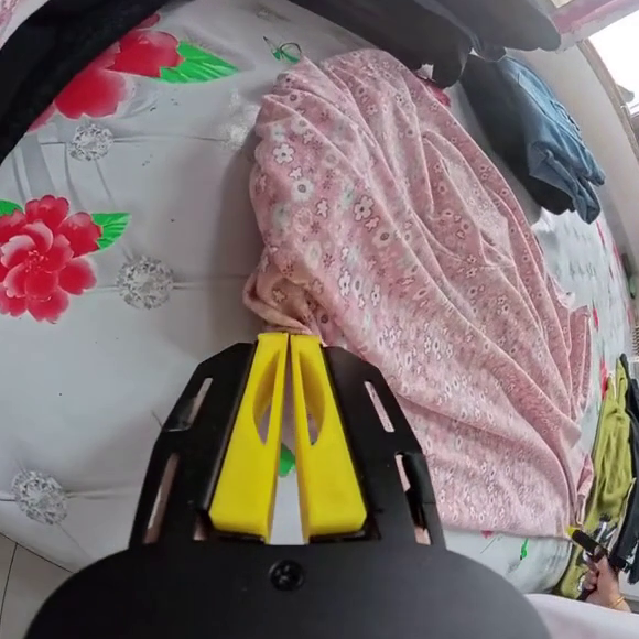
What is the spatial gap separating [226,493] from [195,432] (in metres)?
0.019

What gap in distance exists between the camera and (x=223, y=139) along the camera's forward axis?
0.191 m

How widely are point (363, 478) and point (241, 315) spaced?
13.0 centimetres

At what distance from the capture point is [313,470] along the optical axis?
7.0cm

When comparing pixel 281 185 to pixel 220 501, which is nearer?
pixel 220 501

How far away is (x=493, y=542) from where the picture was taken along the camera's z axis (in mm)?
274

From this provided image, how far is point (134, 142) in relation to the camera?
159 mm

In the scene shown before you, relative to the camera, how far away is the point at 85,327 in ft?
0.432

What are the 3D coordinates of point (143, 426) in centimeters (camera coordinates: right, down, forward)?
(-9.1, 5.5, 13.8)

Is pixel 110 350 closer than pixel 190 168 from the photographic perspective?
Yes

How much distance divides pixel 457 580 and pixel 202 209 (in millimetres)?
204

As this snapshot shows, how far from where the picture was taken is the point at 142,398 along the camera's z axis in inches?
5.54

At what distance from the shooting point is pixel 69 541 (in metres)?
0.102

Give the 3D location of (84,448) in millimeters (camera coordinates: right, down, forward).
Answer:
(-118, 65, 119)

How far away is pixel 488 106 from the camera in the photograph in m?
0.407

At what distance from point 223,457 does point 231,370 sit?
0.032m

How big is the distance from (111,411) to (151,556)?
0.380 ft

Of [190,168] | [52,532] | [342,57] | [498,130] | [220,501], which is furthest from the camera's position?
[498,130]

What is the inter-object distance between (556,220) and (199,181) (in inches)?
28.47

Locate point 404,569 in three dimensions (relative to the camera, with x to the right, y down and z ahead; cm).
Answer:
(1.7, 4.6, 4.5)

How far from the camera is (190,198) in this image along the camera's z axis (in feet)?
0.568

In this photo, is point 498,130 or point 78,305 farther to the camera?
point 498,130

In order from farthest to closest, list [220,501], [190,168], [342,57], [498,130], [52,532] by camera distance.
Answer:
[498,130], [342,57], [190,168], [52,532], [220,501]
